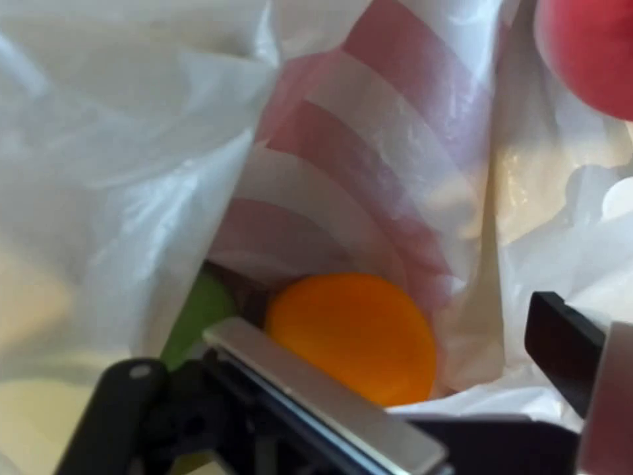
Please report the distance between the lens and pixel (268, 197).
About 19.3 centimeters.
At what distance from the camera does the white plastic bag at (367, 132) appear?
About 18.5 centimeters.
what is distance of pixel (302, 152) to the camera
About 19.0 centimeters.
What is the depth value of pixel (561, 257)?
About 21.4 centimeters.
Judging from the image, how far is the white plastic bag at (367, 132) from pixel (142, 396)?
About 12.8 centimeters.
Camera-to-pixel (142, 396) range?
About 9.3 centimeters.
